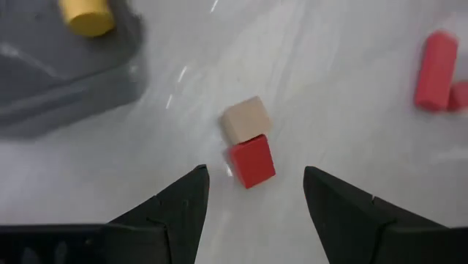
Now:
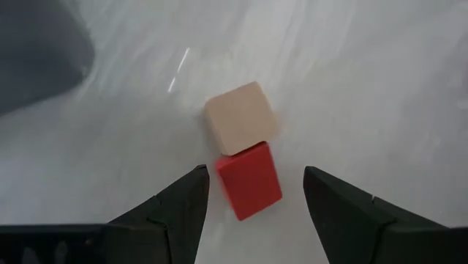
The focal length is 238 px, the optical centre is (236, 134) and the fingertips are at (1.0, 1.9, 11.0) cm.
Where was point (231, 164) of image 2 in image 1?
[240, 150]
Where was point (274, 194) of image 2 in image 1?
[270, 171]
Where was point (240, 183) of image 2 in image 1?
[247, 161]
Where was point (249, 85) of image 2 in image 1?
[253, 98]
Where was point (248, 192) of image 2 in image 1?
[252, 168]
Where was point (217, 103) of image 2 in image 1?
[233, 110]
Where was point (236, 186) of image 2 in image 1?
[244, 163]
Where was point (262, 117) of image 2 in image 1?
[261, 119]
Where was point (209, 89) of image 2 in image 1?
[224, 101]
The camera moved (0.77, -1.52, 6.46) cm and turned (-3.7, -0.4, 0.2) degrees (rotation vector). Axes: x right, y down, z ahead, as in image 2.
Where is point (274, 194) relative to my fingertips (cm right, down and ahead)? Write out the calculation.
In image 1: (270, 171)
Lens distortion: small
Corrected for the turn = (270, 171) rotated by (3.7, 0.4, -0.2) degrees = (272, 155)
Disparity in y = 155 - 194 = -39 px
Pixels from centre = 155 - 134 = 21 px
Depth = (focal length * move down - pixels from centre * move ahead) / disparity = (238 * (-1.52) - 21 * 6.46) / (-39) = (-361.76 - 135.66) / (-39) = -497.42 / (-39) = 12.8 cm
Right of the camera = (x - centre x) * depth / focal length = (274 - 236) * 12.8 / 238 = 2.0 cm
Down from the camera = (y - centre y) * depth / focal length = (194 - 134) * 12.8 / 238 = 3.2 cm
From the fingertips = (right, down, depth) - fingertips = (2.0, 3.2, 12.8) - (1.0, 1.9, 11.0) = (1.0, 1.3, 1.8) cm
If I closed now, would that point be between the fingertips? no
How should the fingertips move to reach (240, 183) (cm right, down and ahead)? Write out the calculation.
In image 1: (247, 161)
Lens distortion: small
Corrected for the turn = (247, 161) rotated by (3.7, 0.4, -0.2) degrees = (249, 145)
Disparity in y = 145 - 183 = -38 px
Pixels from centre = 145 - 134 = 11 px
Depth = (focal length * move down - pixels from centre * move ahead) / disparity = (238 * (-1.52) - 11 * 6.46) / (-38) = (-361.76 - 71.06) / (-38) = -432.82 / (-38) = 11.4 cm
Right of the camera = (x - centre x) * depth / focal length = (240 - 236) * 11.4 / 238 = 0.2 cm
Down from the camera = (y - centre y) * depth / focal length = (183 - 134) * 11.4 / 238 = 2.3 cm
From the fingertips = (right, down, depth) - fingertips = (0.2, 2.3, 11.4) - (1.0, 1.9, 11.0) = (-0.8, 0.4, 0.4) cm
If I closed now, would that point be between the fingertips? yes
